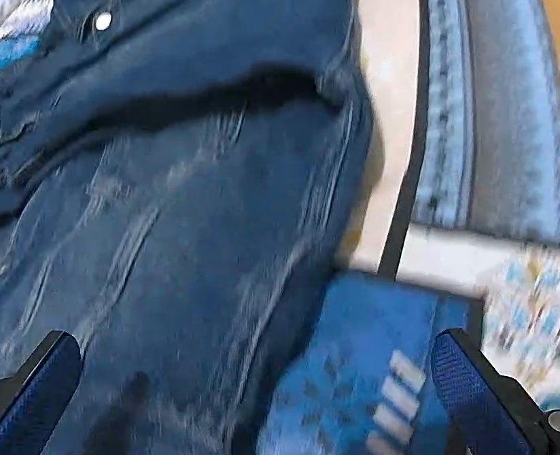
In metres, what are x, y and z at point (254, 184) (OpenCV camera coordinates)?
(-0.013, -0.021, 0.205)

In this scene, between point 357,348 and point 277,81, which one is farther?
point 277,81

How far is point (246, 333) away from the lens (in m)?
0.139

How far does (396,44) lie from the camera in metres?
0.244

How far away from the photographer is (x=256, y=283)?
0.157 metres

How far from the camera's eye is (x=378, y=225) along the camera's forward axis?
0.587 feet

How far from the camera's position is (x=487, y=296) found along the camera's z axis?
148 millimetres

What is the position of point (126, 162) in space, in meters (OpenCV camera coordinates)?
(-0.100, -0.042, 0.259)

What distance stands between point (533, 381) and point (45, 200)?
1.073 feet

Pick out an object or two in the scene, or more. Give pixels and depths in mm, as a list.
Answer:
- denim jacket (170,173): 240 mm
- patchwork bedspread (469,78): 211 mm

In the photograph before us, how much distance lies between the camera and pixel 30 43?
0.467m

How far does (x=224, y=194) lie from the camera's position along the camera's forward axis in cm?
21.0

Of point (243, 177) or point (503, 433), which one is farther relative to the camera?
point (243, 177)

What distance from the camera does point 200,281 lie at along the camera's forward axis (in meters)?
0.166

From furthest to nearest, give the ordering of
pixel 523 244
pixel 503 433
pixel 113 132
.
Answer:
pixel 113 132, pixel 523 244, pixel 503 433

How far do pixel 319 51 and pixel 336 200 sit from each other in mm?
94

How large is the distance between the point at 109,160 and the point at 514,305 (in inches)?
10.00

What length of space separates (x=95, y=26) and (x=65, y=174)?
21.5 cm
